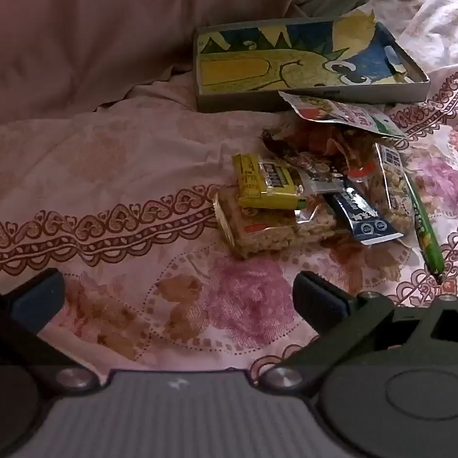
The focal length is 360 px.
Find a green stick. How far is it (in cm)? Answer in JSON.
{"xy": [428, 234], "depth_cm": 29.3}
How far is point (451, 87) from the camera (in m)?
0.45
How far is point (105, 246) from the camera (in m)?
0.32
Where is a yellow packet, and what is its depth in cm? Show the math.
Position in the image: (264, 183)
Edge pixels: (237, 180), (298, 184)
Size in pixels = sqrt((298 - 237)^2 + (184 - 180)^2) = 61 px
Real size ≈ 5.6 cm
Distance from the camera = focal length * real size / size in pixels = 360 * 5.6 / 61 = 33.0 cm
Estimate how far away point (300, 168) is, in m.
0.34
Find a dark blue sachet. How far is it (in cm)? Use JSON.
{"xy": [363, 219], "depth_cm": 28.7}
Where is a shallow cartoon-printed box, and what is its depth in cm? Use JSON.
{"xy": [301, 60], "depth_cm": 55.7}
